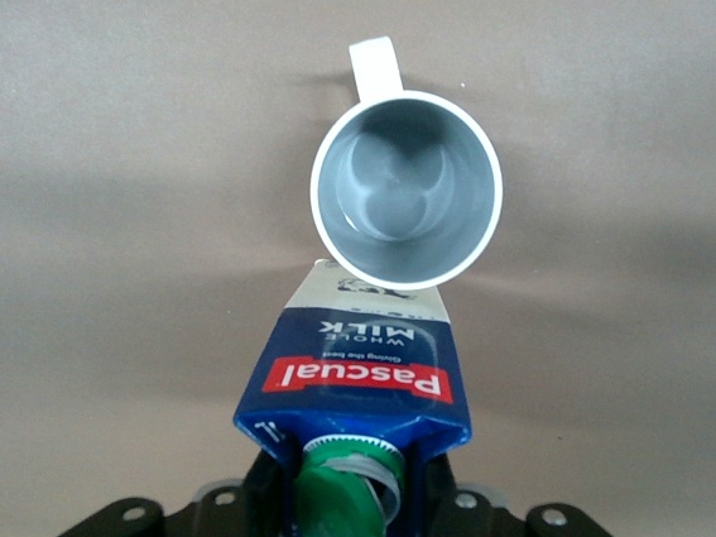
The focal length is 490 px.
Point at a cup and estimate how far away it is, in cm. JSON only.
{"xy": [405, 186], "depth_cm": 29.0}
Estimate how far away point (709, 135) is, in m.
0.292
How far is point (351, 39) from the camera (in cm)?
27.3
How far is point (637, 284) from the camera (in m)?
0.316
